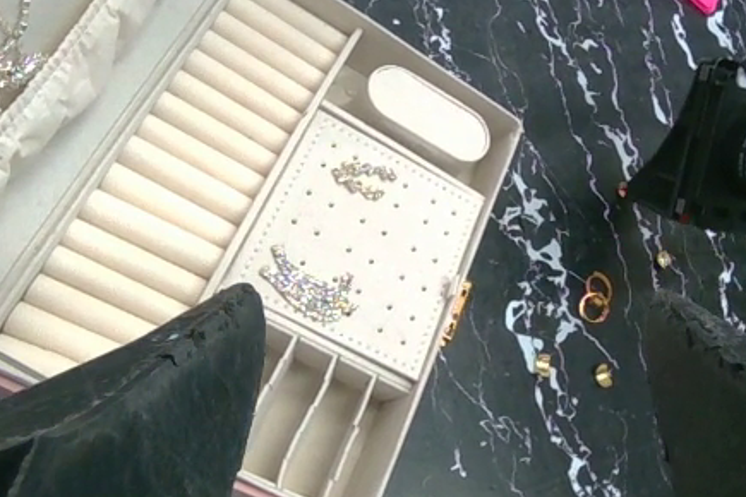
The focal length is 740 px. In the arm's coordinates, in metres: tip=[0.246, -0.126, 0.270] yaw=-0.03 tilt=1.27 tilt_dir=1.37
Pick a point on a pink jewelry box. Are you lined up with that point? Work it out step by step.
Pink jewelry box: pixel (14, 239)
Going straight down, the gripper lands at: (198, 407)
Gap right in the image ≈ -0.089 m
Gap up in the image ≈ 0.051 m
Image right, in the arm's axes = (cos(yaw), sin(yaw)) = (cos(-0.03), sin(-0.03)) = (1.000, -0.030)
Image up, in the arm's axes = (-sin(yaw), cos(yaw)) = (0.030, 1.000)
Move = gap right × image right + gap up × image up = -0.089 × (1.000, -0.030) + 0.051 × (0.030, 1.000) = (-0.087, 0.054) m
Target = tip + move = (0.246, -0.126) + (-0.087, 0.054) = (0.159, -0.072) m
Length of the move = √((-0.087)² + 0.054²) = 0.102 m
Lined up (within 0.02 m)? 0.102 ≥ 0.02, so no
